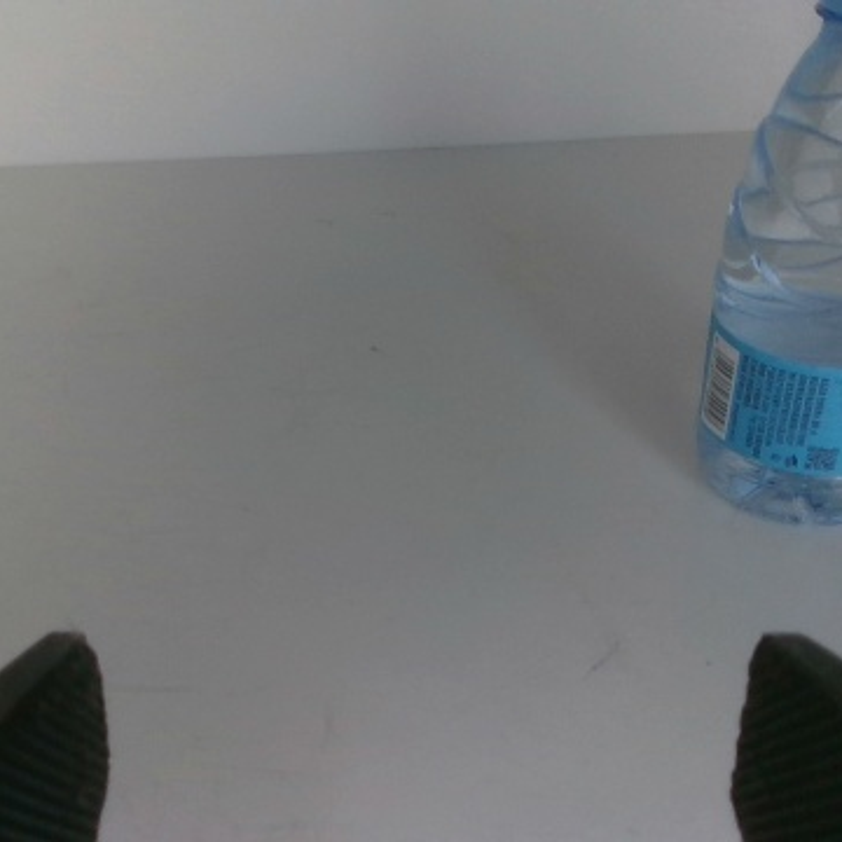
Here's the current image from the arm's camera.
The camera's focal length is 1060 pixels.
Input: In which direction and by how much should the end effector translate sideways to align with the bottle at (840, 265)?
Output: Right: 0.118 m.
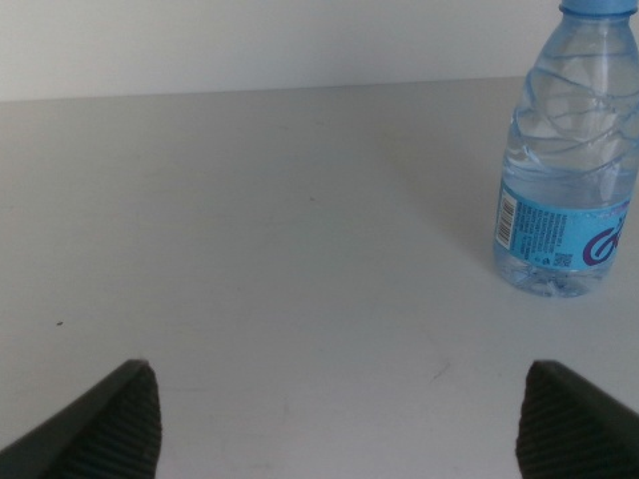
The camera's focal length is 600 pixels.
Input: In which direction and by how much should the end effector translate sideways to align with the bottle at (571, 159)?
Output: Right: 0.117 m.
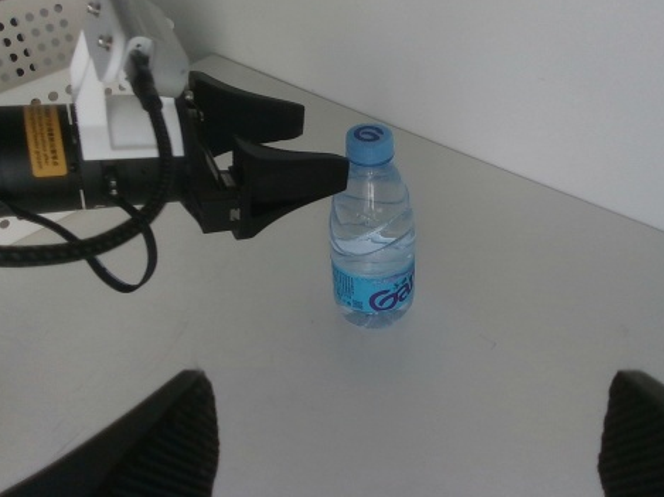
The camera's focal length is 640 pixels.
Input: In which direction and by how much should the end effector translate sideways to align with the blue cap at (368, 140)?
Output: Left: 0.015 m.
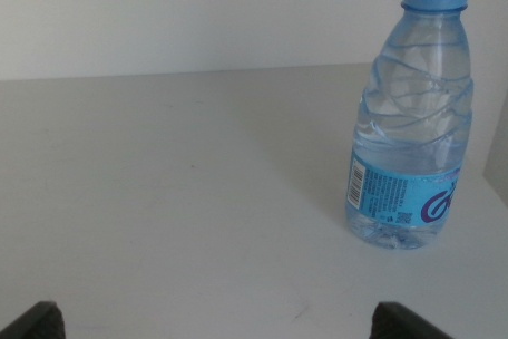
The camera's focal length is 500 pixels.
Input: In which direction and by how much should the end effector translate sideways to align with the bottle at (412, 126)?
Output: Right: 0.117 m.
